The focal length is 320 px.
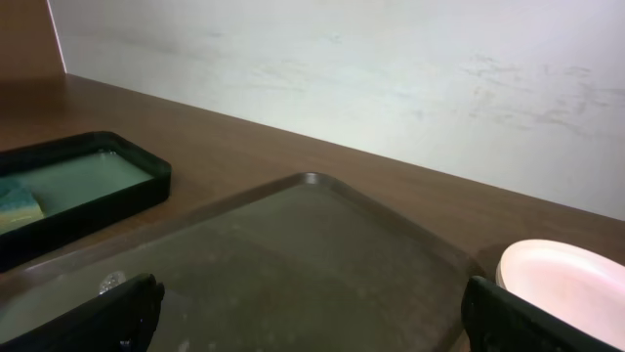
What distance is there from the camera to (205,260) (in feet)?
1.100

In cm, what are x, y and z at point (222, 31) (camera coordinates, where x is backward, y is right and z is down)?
(-66.6, -18.5, -30.2)

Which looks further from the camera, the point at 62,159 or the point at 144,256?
the point at 62,159

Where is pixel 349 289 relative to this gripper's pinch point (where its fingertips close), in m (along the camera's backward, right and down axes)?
(-0.227, 0.040, 0.082)

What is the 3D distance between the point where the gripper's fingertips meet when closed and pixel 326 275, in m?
0.252

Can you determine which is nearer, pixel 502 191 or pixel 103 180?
pixel 103 180

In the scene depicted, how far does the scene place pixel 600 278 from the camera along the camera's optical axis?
356 mm

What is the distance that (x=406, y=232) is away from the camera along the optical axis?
1.374ft

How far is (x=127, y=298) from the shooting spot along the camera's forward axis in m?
0.078

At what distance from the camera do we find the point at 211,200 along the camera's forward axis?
43.2 cm

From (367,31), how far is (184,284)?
48.7 cm

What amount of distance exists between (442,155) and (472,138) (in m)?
0.058

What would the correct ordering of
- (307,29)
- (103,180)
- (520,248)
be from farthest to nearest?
(307,29) → (103,180) → (520,248)

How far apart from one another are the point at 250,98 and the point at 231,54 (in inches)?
3.89

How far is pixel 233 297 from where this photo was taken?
29.8cm

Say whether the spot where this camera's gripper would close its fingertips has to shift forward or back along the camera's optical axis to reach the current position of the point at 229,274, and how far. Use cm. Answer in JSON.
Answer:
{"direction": "forward", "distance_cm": 22.8}

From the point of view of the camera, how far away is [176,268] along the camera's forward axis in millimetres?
321

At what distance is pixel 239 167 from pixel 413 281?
32.0 cm

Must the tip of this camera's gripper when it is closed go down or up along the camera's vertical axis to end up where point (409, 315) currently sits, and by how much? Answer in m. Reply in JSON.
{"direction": "down", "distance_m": 0.100}

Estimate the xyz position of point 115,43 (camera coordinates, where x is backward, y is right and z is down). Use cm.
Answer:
(-80.0, -49.5, -33.4)

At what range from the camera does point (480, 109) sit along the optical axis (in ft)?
1.730

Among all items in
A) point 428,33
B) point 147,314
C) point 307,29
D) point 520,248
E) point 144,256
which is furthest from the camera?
point 307,29

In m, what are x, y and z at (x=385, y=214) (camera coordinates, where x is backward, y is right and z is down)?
(-0.448, 0.107, 0.056)

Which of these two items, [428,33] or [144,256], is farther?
[428,33]

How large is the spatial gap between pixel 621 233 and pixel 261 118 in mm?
660

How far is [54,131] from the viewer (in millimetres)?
570

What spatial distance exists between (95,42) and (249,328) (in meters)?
0.898
